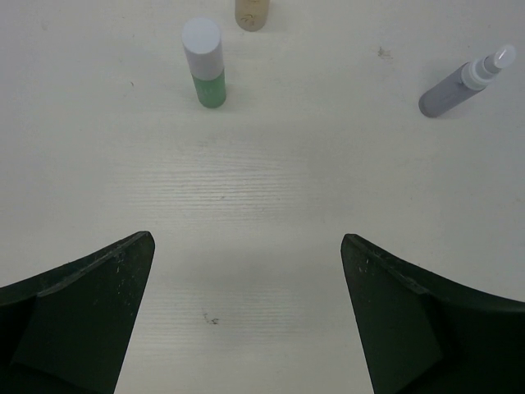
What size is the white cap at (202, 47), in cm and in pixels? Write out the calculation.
True size ≈ 4.9 cm
Edge pixels: (200, 18), (205, 80)
Size in the image = √((205 - 200)² + (80 - 18)²) = 62 px
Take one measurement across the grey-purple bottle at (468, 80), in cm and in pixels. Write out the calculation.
True size ≈ 2.9 cm
Edge pixels: (460, 67), (476, 93)
Size in the image = √((476 - 460)² + (93 - 67)²) = 31 px
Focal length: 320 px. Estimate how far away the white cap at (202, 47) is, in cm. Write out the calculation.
Distance = focal length × true size / size in the image = 320 × 4.9 / 62 = 25.3 cm
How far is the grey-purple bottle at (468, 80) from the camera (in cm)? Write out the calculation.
Distance = focal length × true size / size in the image = 320 × 2.9 / 31 = 29.9 cm
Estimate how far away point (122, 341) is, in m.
0.119
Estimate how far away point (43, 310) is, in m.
0.075
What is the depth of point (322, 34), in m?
0.366
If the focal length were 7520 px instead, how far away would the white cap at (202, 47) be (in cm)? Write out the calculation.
Distance = focal length × true size / size in the image = 7520 × 4.9 / 62 = 594.3 cm
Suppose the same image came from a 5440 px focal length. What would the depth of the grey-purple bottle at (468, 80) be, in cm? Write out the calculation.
Distance = focal length × true size / size in the image = 5440 × 2.9 / 31 = 508.9 cm
